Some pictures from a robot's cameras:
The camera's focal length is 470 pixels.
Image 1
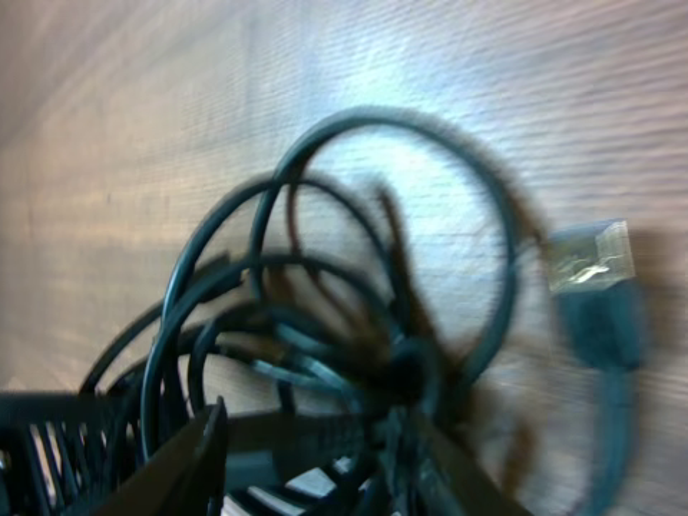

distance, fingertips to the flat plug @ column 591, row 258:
0.075 metres
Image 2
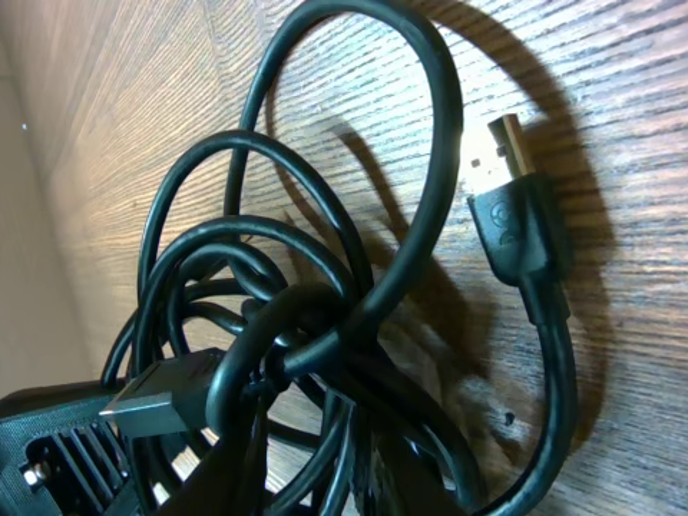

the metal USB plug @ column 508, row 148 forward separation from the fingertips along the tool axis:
0.015 metres
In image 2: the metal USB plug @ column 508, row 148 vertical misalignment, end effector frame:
up: 0.054 metres
